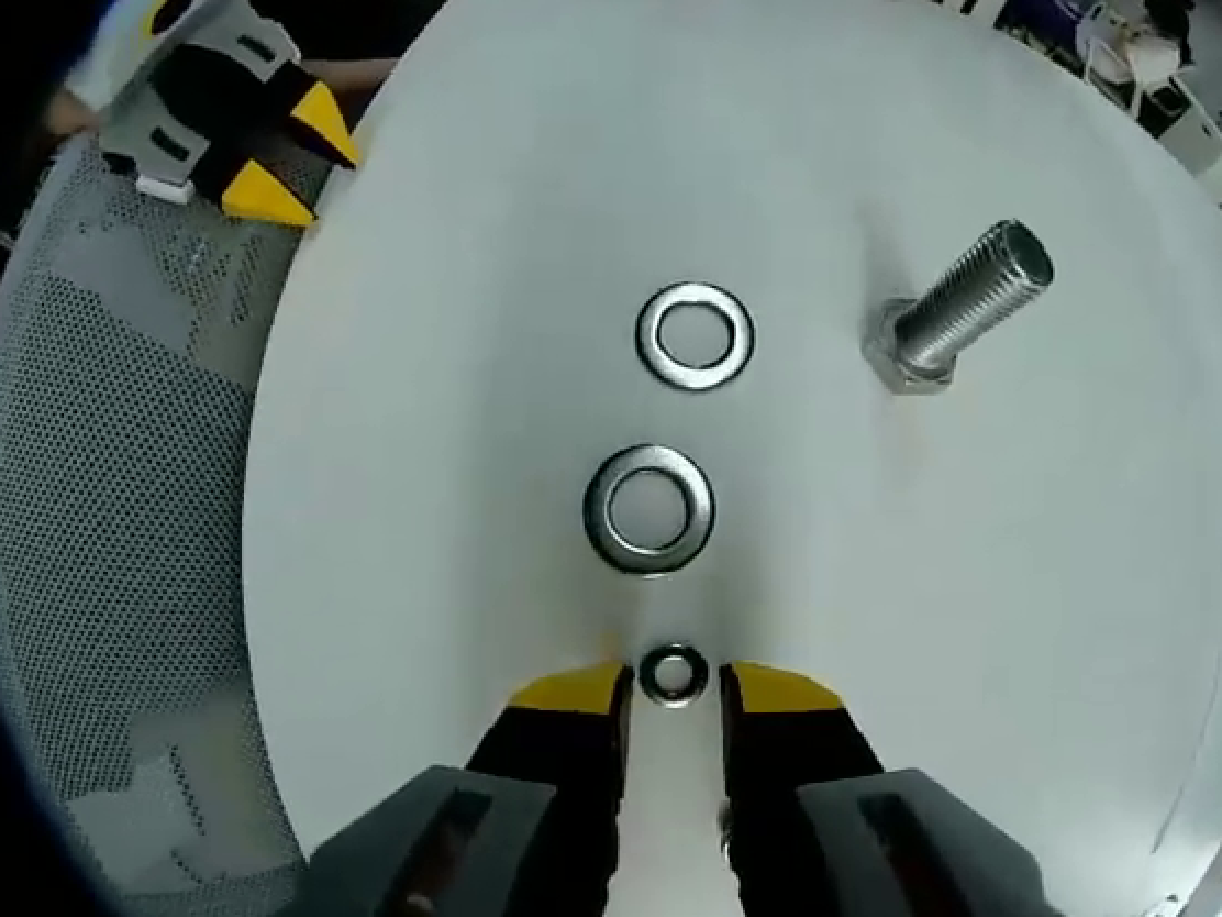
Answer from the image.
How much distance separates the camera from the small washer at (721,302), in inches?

5

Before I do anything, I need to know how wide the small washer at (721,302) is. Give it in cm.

3

